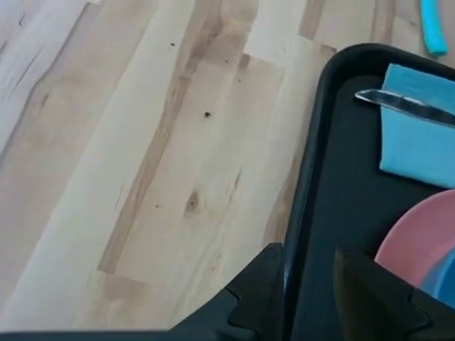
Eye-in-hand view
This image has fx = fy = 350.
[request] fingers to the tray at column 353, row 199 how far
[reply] Roughly 20.4 cm.
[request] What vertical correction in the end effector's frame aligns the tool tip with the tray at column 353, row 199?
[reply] 4.9 cm down.
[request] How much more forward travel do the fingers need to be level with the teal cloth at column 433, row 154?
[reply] Roughly 22.6 cm.
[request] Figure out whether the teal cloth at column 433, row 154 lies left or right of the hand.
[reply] Right.
